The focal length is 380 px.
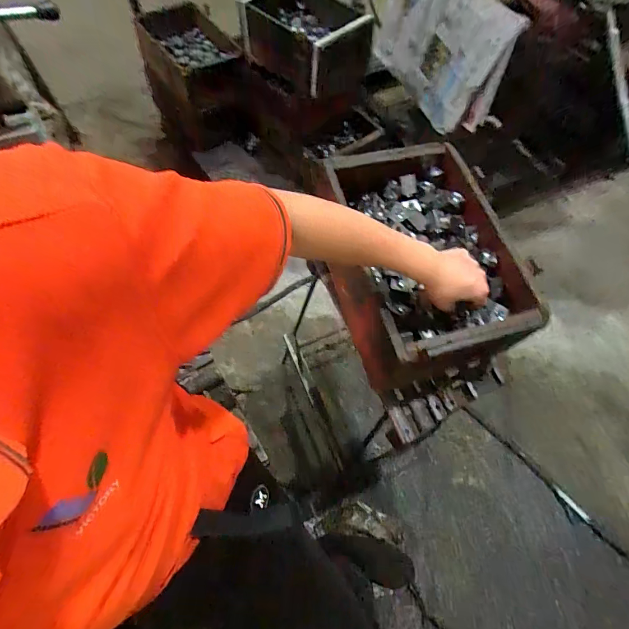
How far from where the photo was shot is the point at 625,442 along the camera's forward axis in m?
1.34

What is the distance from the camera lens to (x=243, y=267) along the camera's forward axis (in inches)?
11.73

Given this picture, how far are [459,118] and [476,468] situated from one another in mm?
1277

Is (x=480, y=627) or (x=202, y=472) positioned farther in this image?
(x=480, y=627)

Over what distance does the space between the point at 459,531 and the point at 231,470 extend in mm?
1025

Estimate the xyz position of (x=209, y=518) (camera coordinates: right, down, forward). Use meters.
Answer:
(-0.129, 0.251, 0.461)

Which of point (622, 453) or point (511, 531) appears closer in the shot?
point (511, 531)

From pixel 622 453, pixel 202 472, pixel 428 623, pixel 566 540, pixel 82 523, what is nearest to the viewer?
pixel 82 523

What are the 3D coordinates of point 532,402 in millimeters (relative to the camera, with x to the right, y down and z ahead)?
(800, 322, 1381)

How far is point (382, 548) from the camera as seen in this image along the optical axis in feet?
3.06

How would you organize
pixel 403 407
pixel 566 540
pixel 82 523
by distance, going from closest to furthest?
pixel 82 523 → pixel 403 407 → pixel 566 540

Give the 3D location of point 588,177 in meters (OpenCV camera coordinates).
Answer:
(1.142, -0.572, 1.568)

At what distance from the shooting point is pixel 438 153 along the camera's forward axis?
0.64 metres

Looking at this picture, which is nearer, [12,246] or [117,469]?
[12,246]

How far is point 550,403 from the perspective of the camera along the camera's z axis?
1.38m

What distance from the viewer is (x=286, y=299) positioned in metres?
1.50

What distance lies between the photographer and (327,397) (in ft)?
4.25

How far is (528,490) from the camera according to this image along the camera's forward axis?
1225 mm

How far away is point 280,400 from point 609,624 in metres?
1.12

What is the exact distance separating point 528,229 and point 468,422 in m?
1.00

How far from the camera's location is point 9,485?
0.444 ft

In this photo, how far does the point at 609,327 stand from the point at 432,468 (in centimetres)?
87.3

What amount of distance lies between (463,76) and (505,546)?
1572 mm
